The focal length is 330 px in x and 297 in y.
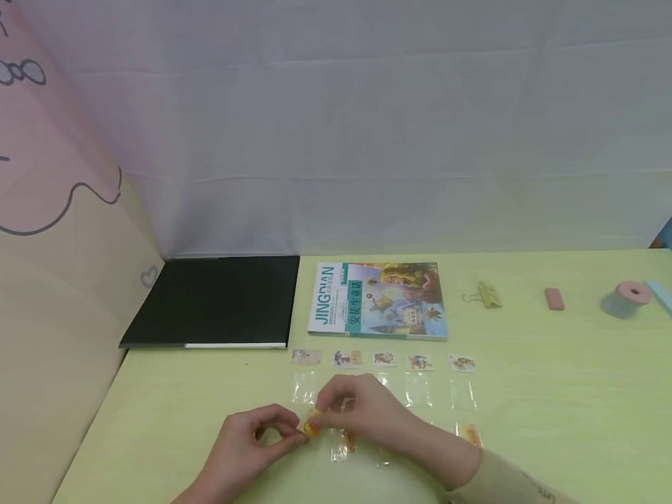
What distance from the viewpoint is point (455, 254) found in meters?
0.653

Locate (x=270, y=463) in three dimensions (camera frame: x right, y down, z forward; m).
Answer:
(-0.076, 0.272, 0.385)

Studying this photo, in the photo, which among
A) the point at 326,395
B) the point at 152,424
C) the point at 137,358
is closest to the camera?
the point at 326,395

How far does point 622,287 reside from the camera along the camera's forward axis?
0.545 meters

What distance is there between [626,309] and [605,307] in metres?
0.027

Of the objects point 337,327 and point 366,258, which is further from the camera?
point 366,258

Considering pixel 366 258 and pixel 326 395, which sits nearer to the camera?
pixel 326 395

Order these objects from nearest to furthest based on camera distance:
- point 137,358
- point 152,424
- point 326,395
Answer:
point 326,395
point 152,424
point 137,358

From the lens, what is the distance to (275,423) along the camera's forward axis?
1.427 feet

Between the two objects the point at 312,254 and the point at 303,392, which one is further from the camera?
the point at 312,254

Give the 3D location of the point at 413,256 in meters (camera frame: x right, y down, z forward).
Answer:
(0.150, 0.010, 0.661)

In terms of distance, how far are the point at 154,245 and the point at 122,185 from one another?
0.490 feet

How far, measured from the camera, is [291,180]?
56.4 cm

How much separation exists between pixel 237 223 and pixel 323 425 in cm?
41.6

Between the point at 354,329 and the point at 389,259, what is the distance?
0.579ft

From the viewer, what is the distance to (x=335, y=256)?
693mm

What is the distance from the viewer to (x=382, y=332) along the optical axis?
56.8cm

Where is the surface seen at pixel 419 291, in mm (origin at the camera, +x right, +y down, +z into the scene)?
(151, 80, 613)

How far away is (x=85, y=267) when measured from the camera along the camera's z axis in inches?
20.19

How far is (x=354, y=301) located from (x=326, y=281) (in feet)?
0.242

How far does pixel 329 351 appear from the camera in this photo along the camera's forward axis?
561mm

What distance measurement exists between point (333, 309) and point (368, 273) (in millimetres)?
108

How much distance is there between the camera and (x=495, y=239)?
619 mm
